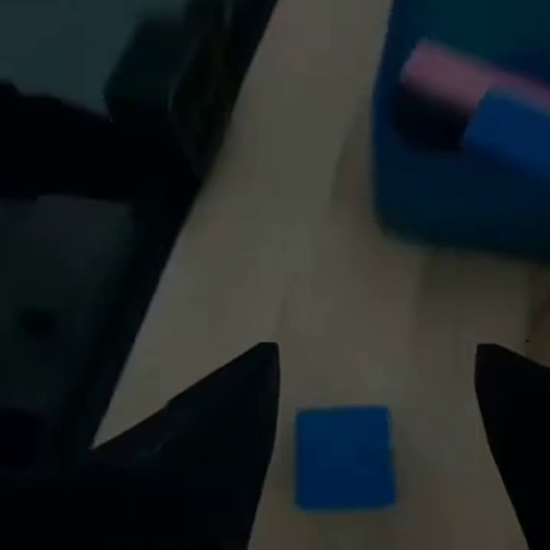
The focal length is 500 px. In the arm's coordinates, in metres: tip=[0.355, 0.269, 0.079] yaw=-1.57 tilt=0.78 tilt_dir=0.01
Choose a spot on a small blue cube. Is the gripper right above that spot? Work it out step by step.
Small blue cube: pixel (346, 456)
Where the gripper would land: (369, 403)
Error right in the image ≈ -0.007 m
Error up in the image ≈ -0.015 m
Image right, in the arm's axes = (cos(yaw), sin(yaw)) = (cos(-1.57), sin(-1.57)) = (0.001, -1.000)
Image up, in the arm's axes = (-sin(yaw), cos(yaw)) = (1.000, 0.001)
Move = error right · image right + error up · image up = -0.007 · (0.001, -1.000) + (-0.015) · (1.000, 0.001) = (-0.015, 0.007) m
New position = tip + move = (0.355, 0.269) + (-0.015, 0.007) = (0.340, 0.276) m
Distance to move = √((-0.015)² + 0.007²) = 0.017 m
Lined up (within 0.02 m)? 0.017 < 0.02, so yes
